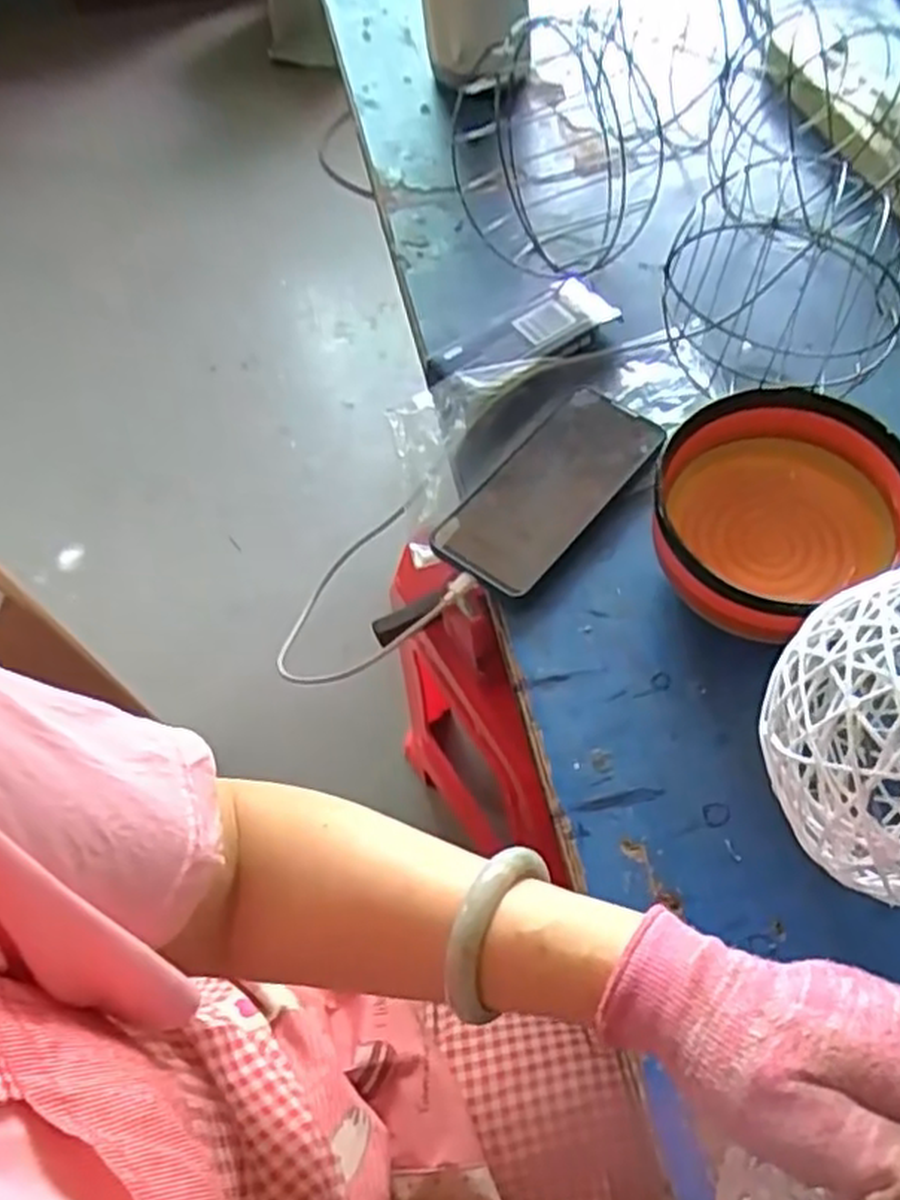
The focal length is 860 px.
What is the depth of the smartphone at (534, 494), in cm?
55.5
